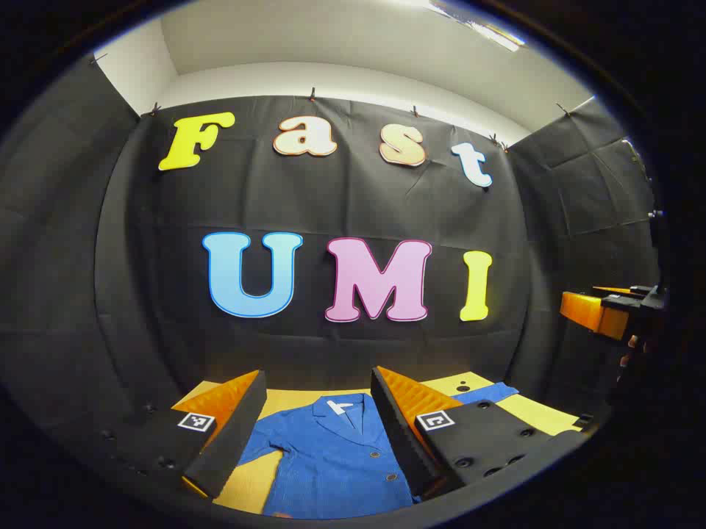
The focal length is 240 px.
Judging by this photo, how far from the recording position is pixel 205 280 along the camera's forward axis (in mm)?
666

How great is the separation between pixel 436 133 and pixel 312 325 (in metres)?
1.069

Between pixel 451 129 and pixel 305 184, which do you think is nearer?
pixel 305 184

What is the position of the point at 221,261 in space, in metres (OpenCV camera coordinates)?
(-0.424, -0.011, 0.678)

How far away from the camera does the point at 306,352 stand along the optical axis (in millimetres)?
736

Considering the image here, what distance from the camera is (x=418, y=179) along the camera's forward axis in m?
0.827

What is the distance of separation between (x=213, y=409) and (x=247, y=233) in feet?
2.353

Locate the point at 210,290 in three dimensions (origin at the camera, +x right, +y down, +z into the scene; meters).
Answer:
(-0.467, 0.098, 0.669)

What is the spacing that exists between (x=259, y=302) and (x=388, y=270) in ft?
1.440

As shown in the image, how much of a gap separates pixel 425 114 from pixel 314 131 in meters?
0.605

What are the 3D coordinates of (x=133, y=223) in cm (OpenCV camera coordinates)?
(-80.1, -18.4, 57.3)

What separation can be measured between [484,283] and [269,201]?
880 mm

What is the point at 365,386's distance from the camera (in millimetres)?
772

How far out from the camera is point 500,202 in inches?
35.69

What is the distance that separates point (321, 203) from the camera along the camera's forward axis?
757 millimetres

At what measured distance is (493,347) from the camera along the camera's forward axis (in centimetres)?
84.6

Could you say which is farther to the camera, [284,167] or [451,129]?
[451,129]

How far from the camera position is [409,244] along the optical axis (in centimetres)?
79.4

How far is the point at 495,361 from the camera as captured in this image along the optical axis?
2.783ft

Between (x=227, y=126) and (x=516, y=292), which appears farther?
(x=516, y=292)

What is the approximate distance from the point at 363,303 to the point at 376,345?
183mm
